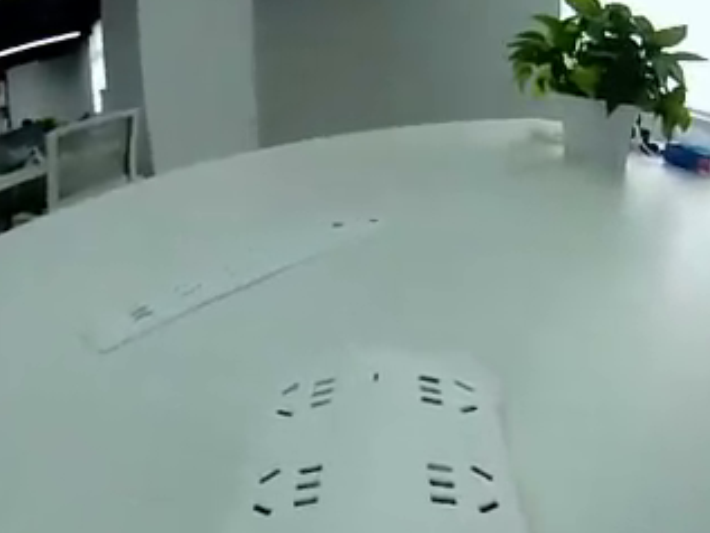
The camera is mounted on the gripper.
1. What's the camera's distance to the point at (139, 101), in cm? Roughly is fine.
245cm.
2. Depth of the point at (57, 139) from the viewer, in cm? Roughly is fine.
149cm.
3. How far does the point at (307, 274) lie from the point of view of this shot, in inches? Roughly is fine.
14in.
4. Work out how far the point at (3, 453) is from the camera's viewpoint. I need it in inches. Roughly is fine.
7in.
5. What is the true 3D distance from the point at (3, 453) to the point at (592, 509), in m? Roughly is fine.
0.27m.
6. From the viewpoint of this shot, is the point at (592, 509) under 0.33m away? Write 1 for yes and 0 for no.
1
